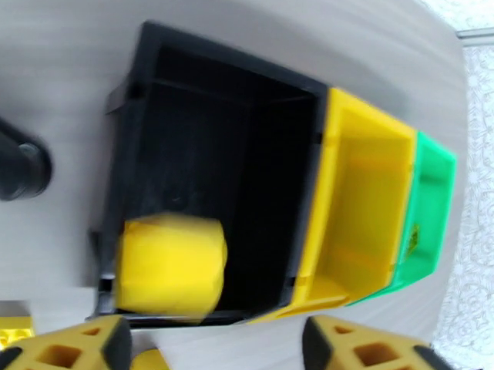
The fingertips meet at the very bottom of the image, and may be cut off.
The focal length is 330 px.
Prompt: How far is the green bin @ (431, 207) from the end of the gripper fingers (m)? Just the number.
Response: 0.341

Prompt: Camera view: the yellow bin @ (358, 185) left or right of the gripper?
Response: right

Prompt: how far do the fingers have to go forward to get to the yellow bin @ (358, 185)
(in m) Just the number.
Response: 0.193

